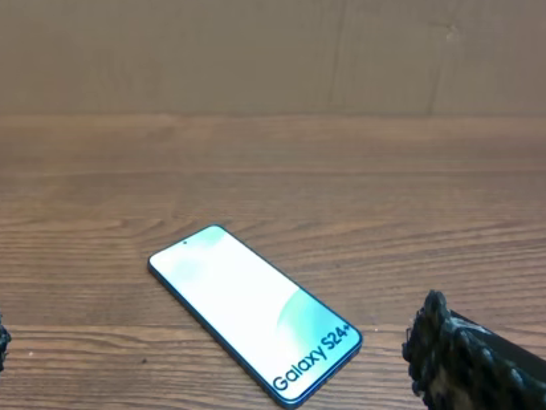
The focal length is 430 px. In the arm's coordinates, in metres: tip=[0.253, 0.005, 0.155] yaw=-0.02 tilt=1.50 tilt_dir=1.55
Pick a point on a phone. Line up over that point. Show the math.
Phone: pixel (280, 331)
Spot straight below the gripper: below the image
Gap right in the image ≈ 0.047 m
Gap up in the image ≈ 0.128 m
Image right, in the arm's axes = (cos(yaw), sin(yaw)) = (cos(-0.02), sin(-0.02)) = (1.000, -0.020)
Image up, in the arm's axes = (-sin(yaw), cos(yaw)) = (0.020, 1.000)
Move = gap right · image right + gap up · image up = 0.047 · (1.000, -0.020) + 0.128 · (0.020, 1.000) = (0.050, 0.127) m
Goal = tip + move = (0.253, 0.005) + (0.050, 0.127) = (0.303, 0.132) m
Length of the move = √(0.050² + 0.127²) = 0.136 m
Lined up before moving (within 0.02 m)? 0.136 ≥ 0.02, so no
